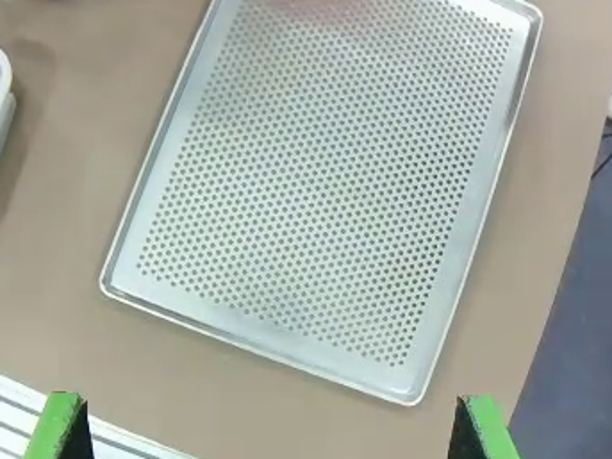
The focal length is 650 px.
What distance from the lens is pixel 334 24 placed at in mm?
590

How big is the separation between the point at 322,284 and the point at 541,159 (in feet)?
0.805

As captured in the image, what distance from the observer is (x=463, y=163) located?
591 millimetres

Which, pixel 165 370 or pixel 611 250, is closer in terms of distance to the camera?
pixel 165 370

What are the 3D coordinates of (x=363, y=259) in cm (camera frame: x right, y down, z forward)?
(5.1, 2.7, 57.8)

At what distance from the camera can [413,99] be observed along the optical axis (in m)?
0.591

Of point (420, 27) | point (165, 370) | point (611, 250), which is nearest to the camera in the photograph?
point (165, 370)

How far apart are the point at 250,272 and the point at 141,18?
0.853ft

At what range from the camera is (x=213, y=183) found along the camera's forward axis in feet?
1.877

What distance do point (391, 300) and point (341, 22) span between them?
0.864 ft

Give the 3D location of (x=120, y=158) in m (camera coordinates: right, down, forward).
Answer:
(-0.168, -0.065, 0.568)

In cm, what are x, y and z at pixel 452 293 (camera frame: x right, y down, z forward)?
(13.4, 5.9, 57.9)

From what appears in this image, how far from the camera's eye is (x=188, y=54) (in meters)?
0.577

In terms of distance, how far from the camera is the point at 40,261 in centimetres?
55.6

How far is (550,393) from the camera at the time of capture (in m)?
1.491

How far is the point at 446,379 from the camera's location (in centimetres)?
57.8

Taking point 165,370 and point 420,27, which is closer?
point 165,370

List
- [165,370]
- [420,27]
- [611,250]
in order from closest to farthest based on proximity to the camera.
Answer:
[165,370] → [420,27] → [611,250]

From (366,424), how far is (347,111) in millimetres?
286

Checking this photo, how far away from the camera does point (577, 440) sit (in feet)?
4.900

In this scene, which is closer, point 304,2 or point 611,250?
point 304,2

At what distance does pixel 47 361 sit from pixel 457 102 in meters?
0.452

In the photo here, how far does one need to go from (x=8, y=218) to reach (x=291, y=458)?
1.121 feet
